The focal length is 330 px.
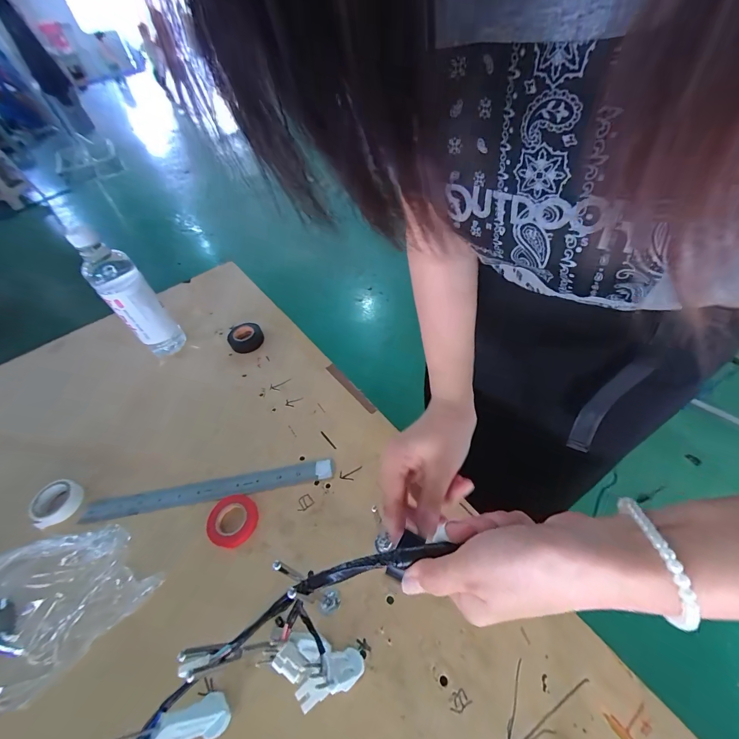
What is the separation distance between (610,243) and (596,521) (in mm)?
155

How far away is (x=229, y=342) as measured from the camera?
23.51 inches

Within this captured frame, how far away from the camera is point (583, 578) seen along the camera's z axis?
0.554 ft

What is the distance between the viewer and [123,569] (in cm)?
35.2

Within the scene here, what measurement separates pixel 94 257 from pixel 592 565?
0.658 meters

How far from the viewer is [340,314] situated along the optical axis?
68.6 cm

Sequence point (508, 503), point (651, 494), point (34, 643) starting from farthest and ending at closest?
point (651, 494) → point (508, 503) → point (34, 643)

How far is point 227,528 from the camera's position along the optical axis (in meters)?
0.399

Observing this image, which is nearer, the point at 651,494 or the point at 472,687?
the point at 472,687

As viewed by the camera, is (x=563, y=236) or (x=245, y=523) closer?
(x=563, y=236)

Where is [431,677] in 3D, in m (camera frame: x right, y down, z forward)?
(0.055, 0.276, 0.299)

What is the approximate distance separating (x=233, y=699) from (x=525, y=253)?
44.1 centimetres

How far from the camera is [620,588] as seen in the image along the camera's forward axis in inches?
6.41

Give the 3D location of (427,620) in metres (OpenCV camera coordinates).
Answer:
(0.057, 0.244, 0.326)

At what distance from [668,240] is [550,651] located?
34.8 cm

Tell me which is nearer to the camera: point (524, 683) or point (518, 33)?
point (518, 33)

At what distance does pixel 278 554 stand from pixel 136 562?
0.488 ft

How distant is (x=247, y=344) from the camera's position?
0.593 metres

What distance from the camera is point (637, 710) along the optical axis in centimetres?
27.4

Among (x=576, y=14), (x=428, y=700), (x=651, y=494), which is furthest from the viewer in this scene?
(x=651, y=494)

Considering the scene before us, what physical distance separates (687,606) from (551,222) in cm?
19.7

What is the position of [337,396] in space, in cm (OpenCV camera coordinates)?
(-4.9, 4.0, 50.7)

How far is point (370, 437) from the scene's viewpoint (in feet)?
1.496
